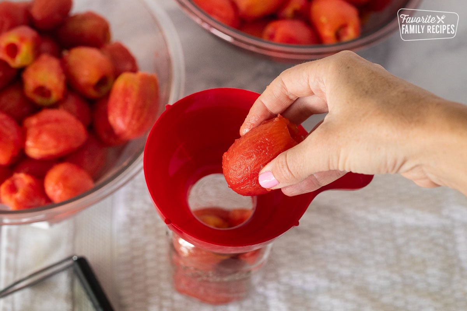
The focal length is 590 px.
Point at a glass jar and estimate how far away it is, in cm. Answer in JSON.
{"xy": [214, 271], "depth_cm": 54.5}
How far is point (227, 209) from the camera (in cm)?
53.9
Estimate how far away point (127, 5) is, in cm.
62.8
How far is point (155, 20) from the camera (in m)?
0.61
